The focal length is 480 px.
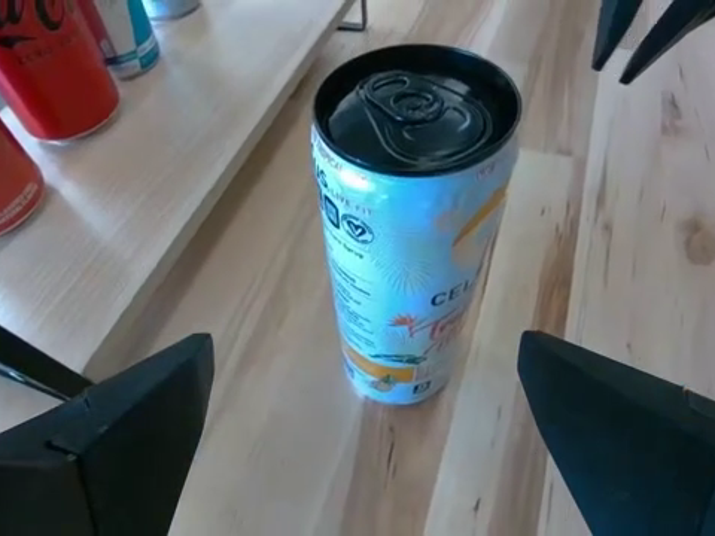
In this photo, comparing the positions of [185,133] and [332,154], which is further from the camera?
[185,133]

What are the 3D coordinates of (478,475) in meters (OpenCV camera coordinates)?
(0.054, 0.094, 0.220)

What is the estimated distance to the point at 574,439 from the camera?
0.09 m

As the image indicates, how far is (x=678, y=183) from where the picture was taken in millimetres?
321

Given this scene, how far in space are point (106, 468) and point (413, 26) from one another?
0.48 meters

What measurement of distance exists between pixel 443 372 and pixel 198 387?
0.490 feet

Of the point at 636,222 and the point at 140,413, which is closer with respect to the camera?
the point at 140,413

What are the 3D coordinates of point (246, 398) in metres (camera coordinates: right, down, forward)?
(-0.058, 0.067, 0.245)

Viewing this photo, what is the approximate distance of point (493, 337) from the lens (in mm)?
260

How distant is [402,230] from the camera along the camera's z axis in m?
0.13

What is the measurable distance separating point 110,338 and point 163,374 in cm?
16.5

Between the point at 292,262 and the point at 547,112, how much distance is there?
8.96 inches

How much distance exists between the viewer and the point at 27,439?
2.27 inches

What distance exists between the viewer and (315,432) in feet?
0.77

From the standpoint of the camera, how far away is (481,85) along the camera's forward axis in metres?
0.13

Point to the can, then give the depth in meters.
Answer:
[413,224], 0.126 meters

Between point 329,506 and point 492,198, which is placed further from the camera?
point 329,506

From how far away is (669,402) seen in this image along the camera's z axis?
7.4 centimetres
